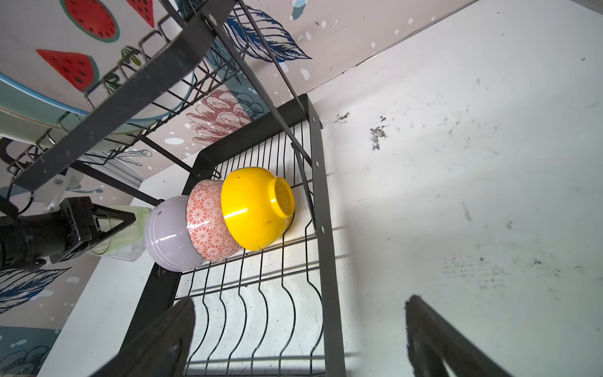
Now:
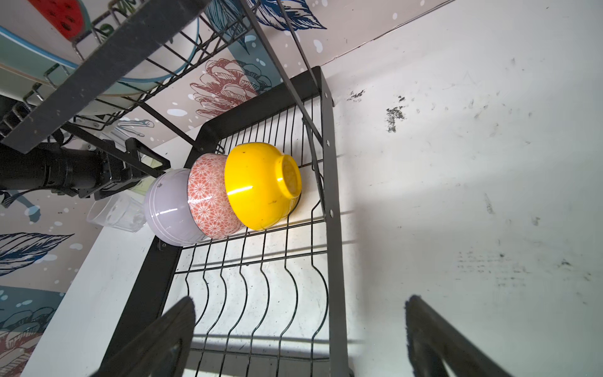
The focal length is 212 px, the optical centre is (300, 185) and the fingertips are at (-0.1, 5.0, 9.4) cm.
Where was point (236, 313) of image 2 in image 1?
[236, 335]
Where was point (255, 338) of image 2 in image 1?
[255, 359]
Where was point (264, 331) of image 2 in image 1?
[265, 352]
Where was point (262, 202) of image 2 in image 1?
[257, 223]
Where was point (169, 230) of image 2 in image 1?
[169, 256]
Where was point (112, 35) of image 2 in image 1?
[120, 87]
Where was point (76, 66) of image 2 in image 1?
[87, 113]
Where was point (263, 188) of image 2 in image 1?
[257, 210]
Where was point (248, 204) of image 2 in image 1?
[244, 226]
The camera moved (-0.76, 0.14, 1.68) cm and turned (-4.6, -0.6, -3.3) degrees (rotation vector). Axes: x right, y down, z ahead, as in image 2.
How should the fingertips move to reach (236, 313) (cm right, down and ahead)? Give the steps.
Match in image 1: (236, 335)
Lens distortion: small
With the camera's turn undone = (236, 335) rotated by (4.6, 0.6, 3.3) degrees = (234, 307)
Shift in y = 307 - 313 = -6 px, too small to triangulate
Estimated depth ~ 27.3 cm
Right of the camera ~ -8.3 cm
Down from the camera ~ 15.5 cm
From the fingertips = (right, down, depth) - fingertips = (-8.3, 15.5, 27.3) - (-0.1, 5.0, 9.4) = (-8.2, 10.5, 17.9) cm
If I closed now, would that point be between the fingertips? no
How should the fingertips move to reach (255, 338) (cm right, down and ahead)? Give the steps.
Match in image 1: (255, 359)
Lens distortion: small
With the camera's turn undone = (255, 359) rotated by (4.6, 0.6, 3.3) degrees = (251, 329)
Shift in y = 329 - 338 = -9 px, too small to triangulate
Estimated depth ~ 24.5 cm
Right of the camera ~ -5.3 cm
Down from the camera ~ 16.6 cm
From the fingertips = (right, down, depth) - fingertips = (-5.3, 16.6, 24.5) - (-0.1, 5.0, 9.4) = (-5.2, 11.6, 15.1) cm
If I closed now, would that point be between the fingertips? no
